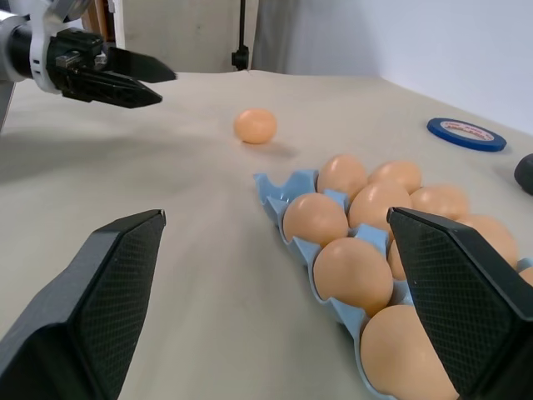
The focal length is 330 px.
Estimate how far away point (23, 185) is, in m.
0.268
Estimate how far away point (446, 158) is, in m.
0.441
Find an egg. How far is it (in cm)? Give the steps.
Position in the image: (352, 274)
Opposite edges: (316, 260), (392, 287)
Size in the image = √((392 - 316)² + (287 - 260)²) = 81 px
Real size ≈ 4.2 cm
Distance from the camera = focal length × real size / size in the image = 330 × 4.2 / 81 = 17.1 cm
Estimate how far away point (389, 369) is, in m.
0.136
